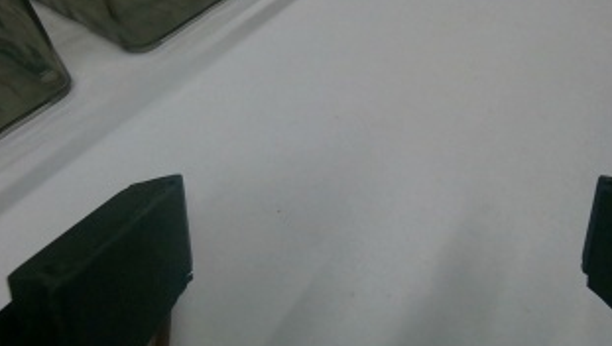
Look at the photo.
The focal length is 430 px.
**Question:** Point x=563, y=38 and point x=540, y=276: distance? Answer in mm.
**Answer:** 146 millimeters.

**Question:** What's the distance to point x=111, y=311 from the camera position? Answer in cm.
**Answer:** 6.8 centimeters.

